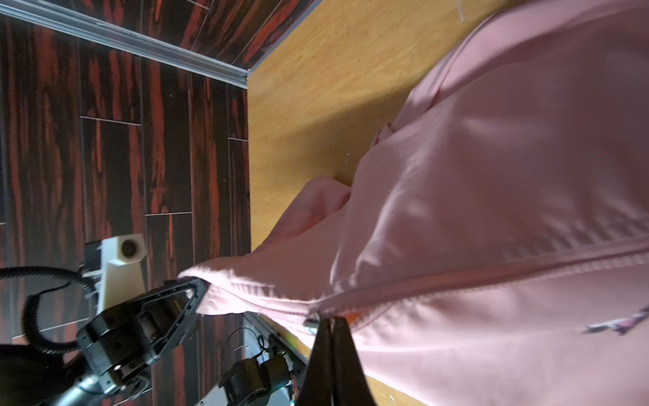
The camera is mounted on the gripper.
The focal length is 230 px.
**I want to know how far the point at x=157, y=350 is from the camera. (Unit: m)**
0.231 metres

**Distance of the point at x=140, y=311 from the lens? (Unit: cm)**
23.6 centimetres

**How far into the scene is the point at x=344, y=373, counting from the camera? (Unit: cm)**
6.4 centimetres

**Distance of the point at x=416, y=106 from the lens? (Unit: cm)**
25.4 centimetres

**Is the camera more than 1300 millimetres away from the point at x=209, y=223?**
no

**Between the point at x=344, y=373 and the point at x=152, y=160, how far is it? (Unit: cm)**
77.0 centimetres

